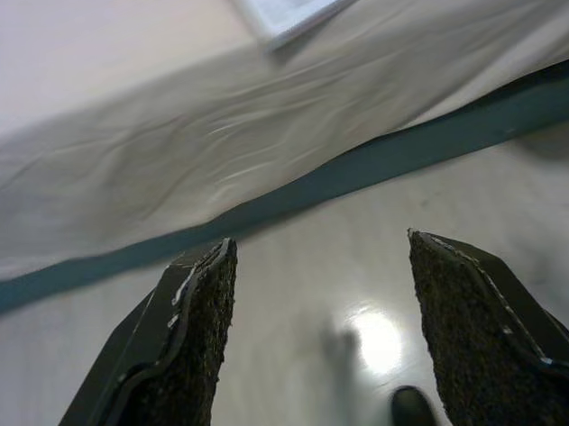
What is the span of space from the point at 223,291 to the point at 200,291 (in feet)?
0.062

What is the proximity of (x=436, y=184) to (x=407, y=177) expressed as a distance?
68 millimetres

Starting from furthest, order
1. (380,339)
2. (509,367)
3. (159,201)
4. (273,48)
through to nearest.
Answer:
1. (380,339)
2. (159,201)
3. (273,48)
4. (509,367)

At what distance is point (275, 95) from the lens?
39.9cm

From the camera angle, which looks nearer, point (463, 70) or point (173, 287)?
point (173, 287)

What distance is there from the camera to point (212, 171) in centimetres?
47.1

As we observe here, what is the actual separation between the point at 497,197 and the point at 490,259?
855mm

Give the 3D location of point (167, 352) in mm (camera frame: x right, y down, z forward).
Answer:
(-20, 23, 62)

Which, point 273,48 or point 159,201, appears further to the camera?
point 159,201

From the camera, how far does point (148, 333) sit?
0.064 metres

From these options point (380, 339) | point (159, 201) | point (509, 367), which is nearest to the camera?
point (509, 367)

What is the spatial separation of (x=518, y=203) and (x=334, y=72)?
2.089 ft

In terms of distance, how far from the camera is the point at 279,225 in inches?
31.51

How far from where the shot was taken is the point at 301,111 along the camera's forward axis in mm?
429

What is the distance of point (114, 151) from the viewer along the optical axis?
405mm

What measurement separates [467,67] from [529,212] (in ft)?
1.650

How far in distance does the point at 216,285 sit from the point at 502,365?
6.0 centimetres

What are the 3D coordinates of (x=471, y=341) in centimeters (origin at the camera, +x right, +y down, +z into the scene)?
(3.7, 2.6, 7.2)

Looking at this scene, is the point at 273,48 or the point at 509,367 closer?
the point at 509,367

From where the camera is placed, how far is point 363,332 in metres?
0.677

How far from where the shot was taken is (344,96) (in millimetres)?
429

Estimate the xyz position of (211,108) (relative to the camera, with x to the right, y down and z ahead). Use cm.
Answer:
(-7.7, -11.0, 39.1)

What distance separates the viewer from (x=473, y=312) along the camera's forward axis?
0.072 m
